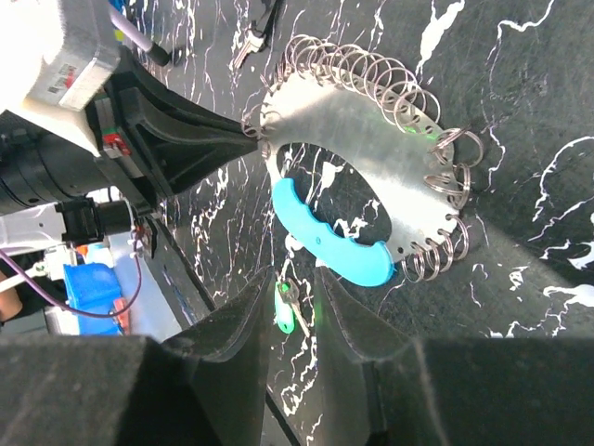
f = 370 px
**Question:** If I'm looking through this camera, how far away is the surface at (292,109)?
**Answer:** 10.7 inches

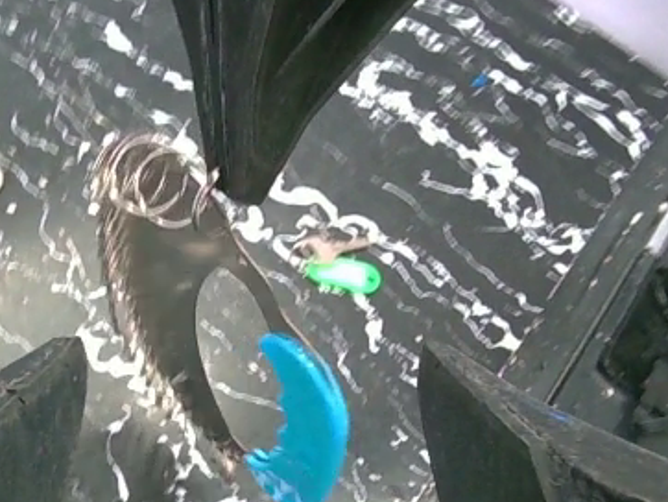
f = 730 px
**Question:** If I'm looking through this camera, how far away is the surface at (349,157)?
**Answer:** 20.9 inches

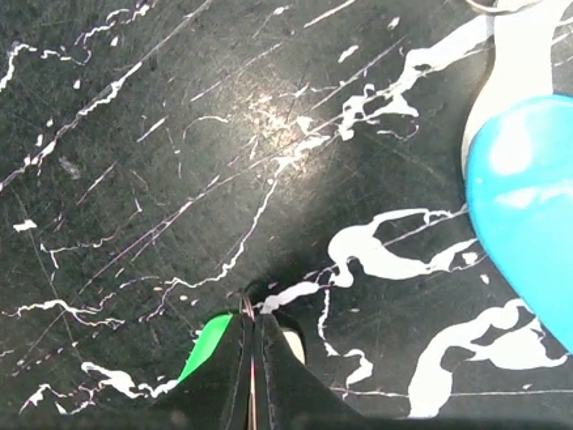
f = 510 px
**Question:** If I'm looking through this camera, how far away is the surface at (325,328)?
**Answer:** 5.9 inches

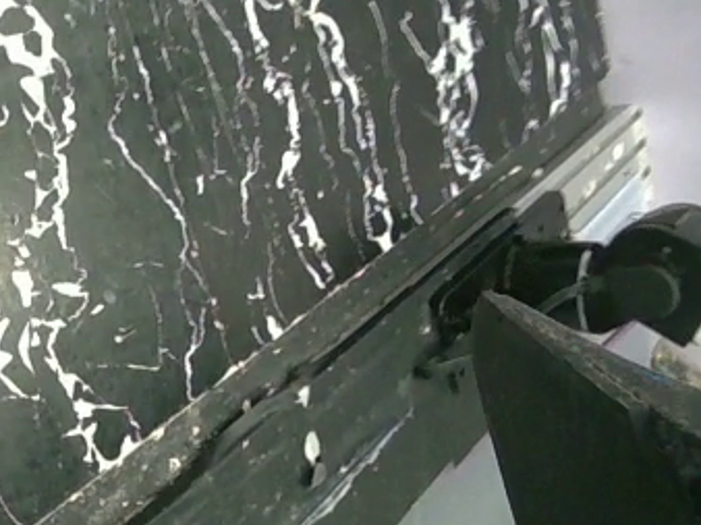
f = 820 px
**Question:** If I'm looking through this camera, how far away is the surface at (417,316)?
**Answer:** 20.5 inches

